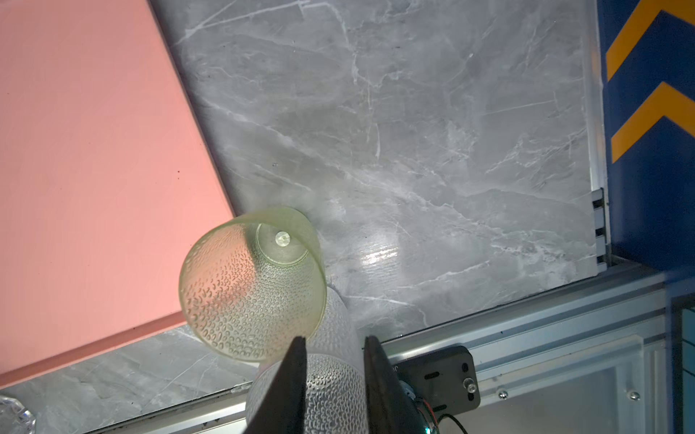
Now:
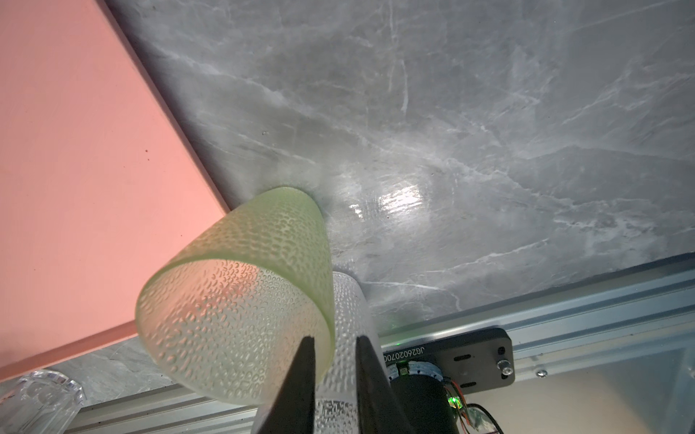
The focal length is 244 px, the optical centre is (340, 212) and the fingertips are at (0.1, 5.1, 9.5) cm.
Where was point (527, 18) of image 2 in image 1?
[454, 105]
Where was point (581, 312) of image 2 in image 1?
[527, 330]
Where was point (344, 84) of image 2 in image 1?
[336, 135]
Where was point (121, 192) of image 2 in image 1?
[147, 204]
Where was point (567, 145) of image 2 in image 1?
[491, 188]
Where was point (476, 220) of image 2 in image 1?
[433, 242]
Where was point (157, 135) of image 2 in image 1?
[191, 160]
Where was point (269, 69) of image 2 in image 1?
[284, 121]
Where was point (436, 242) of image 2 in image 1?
[404, 260]
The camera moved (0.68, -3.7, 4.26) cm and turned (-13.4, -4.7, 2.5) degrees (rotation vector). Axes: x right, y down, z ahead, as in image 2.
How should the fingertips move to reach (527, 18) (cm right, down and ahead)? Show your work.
Match in image 1: (454, 105)
Lens distortion: small
Without the rotation = (454, 105) rotated by (13.4, 4.7, -2.5) degrees = (493, 13)
Parallax in x = 493 - 527 = -34 px
Pixels from centre = 493 - 340 = 153 px
Depth = (focal length * move right - pixels from centre * move ahead) / parallax = (244 * 0.68 - 153 * 4.26) / (-34) = (165.92 - 651.78) / (-34) = -485.86 / (-34) = 14.3 cm
Right of the camera ~ 11.1 cm
Down from the camera ~ -10.6 cm
Offset = (right, down, depth) - fingertips = (11.1, -10.6, 14.3) - (0.1, 5.1, 9.5) = (11.0, -15.7, 4.8) cm
Would closing now pinch that exact spot? no
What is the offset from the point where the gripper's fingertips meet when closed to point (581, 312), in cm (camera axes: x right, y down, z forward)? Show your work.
Match in image 1: (527, 330)
Lens distortion: small
Without the rotation = (527, 330) rotated by (13.4, 4.7, -2.5) degrees = (548, 263)
Parallax in y = 263 - 312 = -49 px
Pixels from centre = 263 - 212 = 51 px
Depth = (focal length * move down - pixels from centre * move ahead) / parallax = (244 * (-3.7) - 51 * 4.26) / (-49) = (-902.8 - 217.26) / (-49) = -1120.06 / (-49) = 22.9 cm
Right of the camera ~ 22.8 cm
Down from the camera ~ 8.9 cm
Offset = (right, down, depth) - fingertips = (22.8, 8.9, 22.9) - (0.1, 5.1, 9.5) = (22.7, 3.8, 13.4) cm
Would closing now pinch that exact spot? no
